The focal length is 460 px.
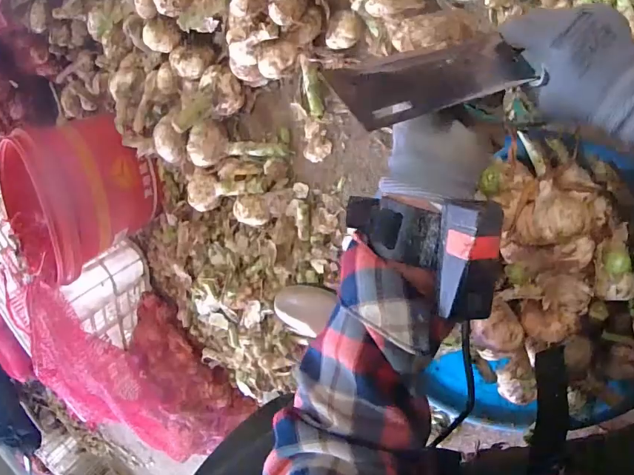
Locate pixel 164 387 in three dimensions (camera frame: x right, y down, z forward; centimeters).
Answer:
(-34.6, 31.8, 90.0)

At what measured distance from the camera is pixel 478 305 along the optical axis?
0.808 ft

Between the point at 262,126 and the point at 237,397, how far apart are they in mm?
535

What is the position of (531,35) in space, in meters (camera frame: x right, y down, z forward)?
(0.129, -0.126, 0.239)

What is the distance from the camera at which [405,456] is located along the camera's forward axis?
0.271 meters

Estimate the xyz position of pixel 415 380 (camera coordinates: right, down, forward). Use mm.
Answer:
(56, 90, 272)

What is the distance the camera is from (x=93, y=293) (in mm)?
837

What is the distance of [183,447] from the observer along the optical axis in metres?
0.899

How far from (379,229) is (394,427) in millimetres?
125

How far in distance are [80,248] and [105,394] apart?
312 millimetres

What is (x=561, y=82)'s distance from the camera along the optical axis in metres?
0.235

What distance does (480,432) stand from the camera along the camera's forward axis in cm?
68.6

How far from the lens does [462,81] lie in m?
0.244

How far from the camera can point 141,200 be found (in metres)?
0.800

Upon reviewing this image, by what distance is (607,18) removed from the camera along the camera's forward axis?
20.9 cm
